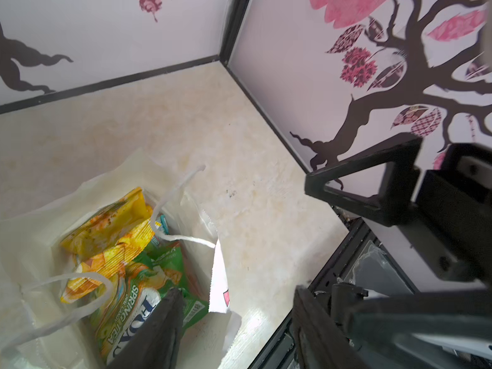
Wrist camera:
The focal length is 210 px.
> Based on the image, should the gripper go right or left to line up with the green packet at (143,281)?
left
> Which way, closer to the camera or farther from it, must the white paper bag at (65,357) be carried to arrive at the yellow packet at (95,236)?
farther
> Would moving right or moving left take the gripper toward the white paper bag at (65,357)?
left
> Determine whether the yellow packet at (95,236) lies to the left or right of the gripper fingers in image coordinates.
left
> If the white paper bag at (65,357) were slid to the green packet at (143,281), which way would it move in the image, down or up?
up
